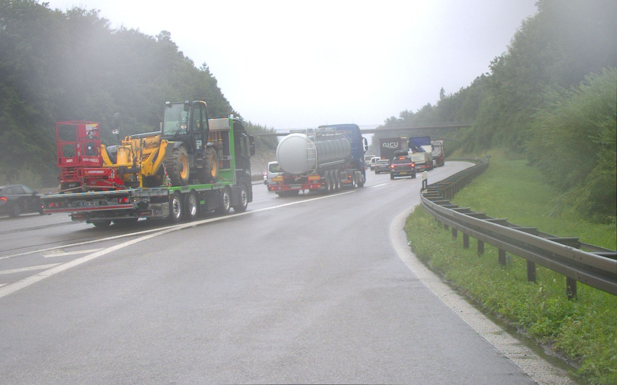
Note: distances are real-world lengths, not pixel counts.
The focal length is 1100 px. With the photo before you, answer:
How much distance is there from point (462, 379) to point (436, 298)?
190 inches

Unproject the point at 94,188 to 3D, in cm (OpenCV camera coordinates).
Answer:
(-556, 0, 2893)

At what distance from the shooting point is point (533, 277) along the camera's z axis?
13682 millimetres

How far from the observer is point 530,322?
10.4 metres

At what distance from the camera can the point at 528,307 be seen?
10964mm

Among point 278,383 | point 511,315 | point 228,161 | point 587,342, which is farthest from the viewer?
point 228,161

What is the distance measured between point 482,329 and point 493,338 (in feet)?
1.97

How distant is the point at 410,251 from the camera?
2042 centimetres

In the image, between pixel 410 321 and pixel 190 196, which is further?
pixel 190 196

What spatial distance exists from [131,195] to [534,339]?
19.9m

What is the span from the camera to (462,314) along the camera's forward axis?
1169 centimetres

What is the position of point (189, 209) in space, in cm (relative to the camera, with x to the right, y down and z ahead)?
(-333, 61, 3144)

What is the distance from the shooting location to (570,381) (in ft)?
26.1

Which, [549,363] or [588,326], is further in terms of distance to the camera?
[549,363]

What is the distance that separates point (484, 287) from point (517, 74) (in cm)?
5276

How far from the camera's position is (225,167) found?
35.1 metres

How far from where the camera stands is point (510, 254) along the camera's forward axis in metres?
15.3

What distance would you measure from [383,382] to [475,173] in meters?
45.7

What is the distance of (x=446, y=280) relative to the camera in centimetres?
1519

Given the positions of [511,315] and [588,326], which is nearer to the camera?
[588,326]

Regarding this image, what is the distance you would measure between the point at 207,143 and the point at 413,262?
16293mm

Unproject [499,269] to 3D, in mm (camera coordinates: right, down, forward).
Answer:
(2589, 1080, 14740)

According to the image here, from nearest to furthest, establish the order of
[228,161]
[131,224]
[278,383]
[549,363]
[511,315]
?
1. [278,383]
2. [549,363]
3. [511,315]
4. [131,224]
5. [228,161]
